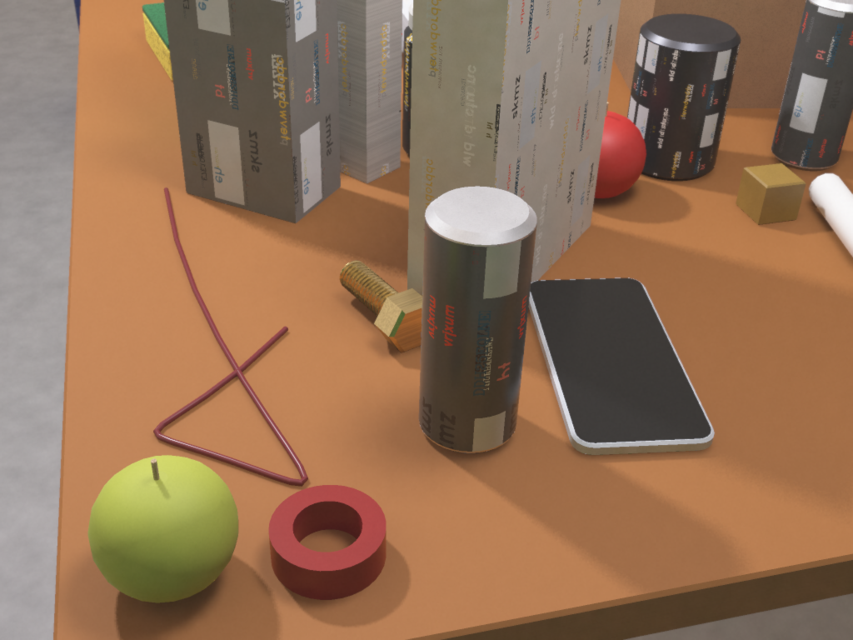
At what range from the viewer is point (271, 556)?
1.569 feet

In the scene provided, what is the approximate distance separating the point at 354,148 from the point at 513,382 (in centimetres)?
31.8

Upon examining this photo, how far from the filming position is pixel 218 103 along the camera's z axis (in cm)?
71.7

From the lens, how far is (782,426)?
0.575 meters

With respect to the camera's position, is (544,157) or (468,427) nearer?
(468,427)

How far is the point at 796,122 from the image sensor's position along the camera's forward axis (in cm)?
81.6

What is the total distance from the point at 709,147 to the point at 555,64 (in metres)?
0.249

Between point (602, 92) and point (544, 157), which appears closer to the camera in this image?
point (544, 157)

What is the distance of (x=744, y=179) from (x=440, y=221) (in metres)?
0.370

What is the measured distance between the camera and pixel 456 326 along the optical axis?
50.0 centimetres

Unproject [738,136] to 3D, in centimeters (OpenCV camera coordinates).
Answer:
(26.5, -15.6, 88.5)

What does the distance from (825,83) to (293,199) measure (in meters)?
0.411

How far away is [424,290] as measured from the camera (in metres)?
0.510

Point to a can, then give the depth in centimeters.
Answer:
[474, 316], 49.5 centimeters

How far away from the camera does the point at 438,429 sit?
0.542 meters

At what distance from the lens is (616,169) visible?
74.9 centimetres

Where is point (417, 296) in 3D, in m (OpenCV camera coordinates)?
(-0.005, -0.014, 0.614)

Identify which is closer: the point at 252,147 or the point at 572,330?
the point at 572,330
